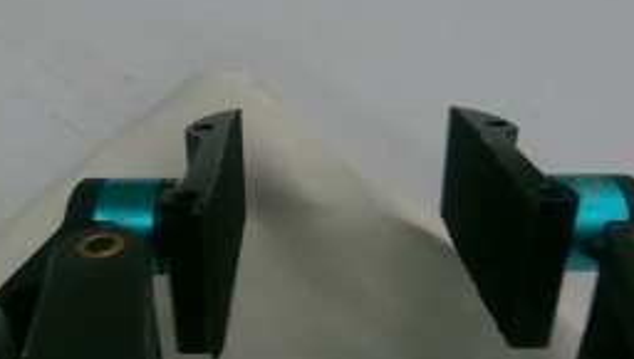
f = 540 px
Relative to the camera, is the surface at [132, 293] nearer than the surface at [154, 75]? Reply YES or NO.
Answer:
YES
Who's closer to the camera, the surface at [125, 115] or the surface at [350, 333]?
Answer:
the surface at [350, 333]
What is the true 3D distance from the cloth at [263, 184] to the surface at [125, 115] in inches?
Answer:
1.8 inches
